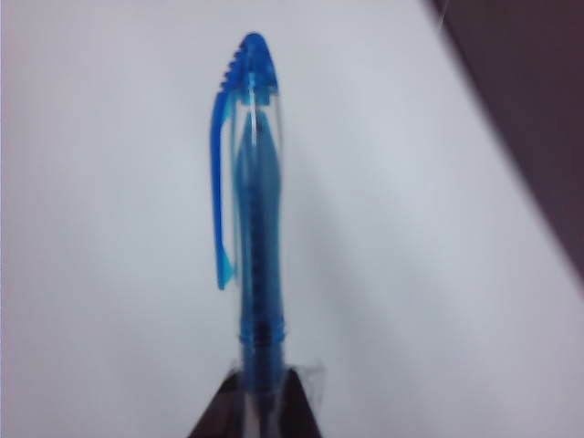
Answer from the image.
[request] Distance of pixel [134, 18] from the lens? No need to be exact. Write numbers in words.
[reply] twenty-two centimetres
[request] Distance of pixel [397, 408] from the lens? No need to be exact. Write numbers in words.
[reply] twenty-three centimetres
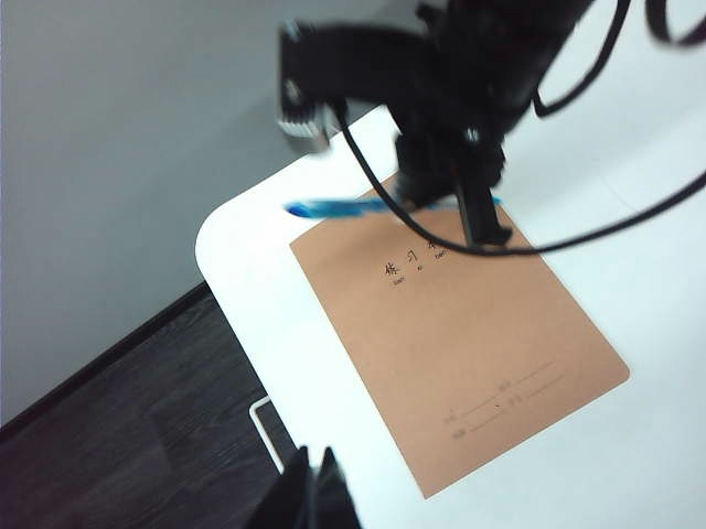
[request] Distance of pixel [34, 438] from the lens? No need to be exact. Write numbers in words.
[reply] one hundred twenty-eight centimetres
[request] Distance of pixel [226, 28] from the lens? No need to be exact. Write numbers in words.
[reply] seventy-two centimetres
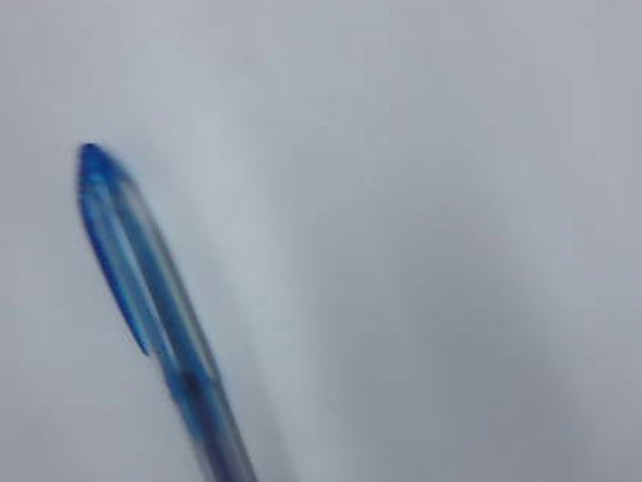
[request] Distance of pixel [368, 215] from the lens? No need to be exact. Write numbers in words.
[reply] nineteen centimetres
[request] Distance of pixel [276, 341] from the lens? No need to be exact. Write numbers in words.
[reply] nineteen centimetres
